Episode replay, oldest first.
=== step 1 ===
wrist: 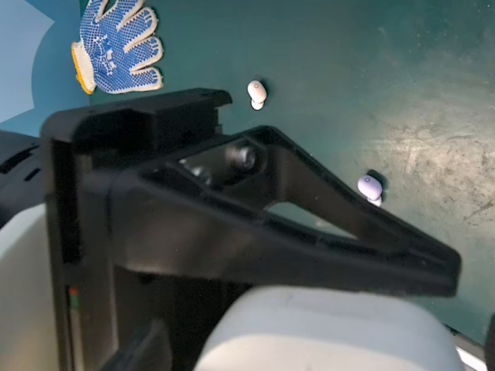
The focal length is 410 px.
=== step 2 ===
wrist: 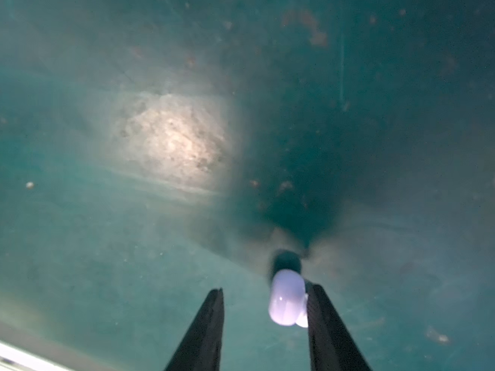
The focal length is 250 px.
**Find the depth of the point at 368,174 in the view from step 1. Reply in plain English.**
I'd estimate 14 inches.

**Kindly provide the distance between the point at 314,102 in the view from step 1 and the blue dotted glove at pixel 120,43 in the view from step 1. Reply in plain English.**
I get 12 inches.

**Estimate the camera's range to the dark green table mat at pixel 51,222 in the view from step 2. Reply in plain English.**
Looks like 5 inches.

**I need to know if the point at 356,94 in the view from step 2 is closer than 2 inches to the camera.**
Nope.

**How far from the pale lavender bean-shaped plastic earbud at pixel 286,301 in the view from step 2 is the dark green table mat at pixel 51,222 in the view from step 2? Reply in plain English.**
approx 4 inches

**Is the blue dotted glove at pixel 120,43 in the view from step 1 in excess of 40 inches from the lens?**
Nope.

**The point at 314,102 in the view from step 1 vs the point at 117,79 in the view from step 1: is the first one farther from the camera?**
Nope.

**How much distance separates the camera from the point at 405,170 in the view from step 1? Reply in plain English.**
13 inches from the camera.

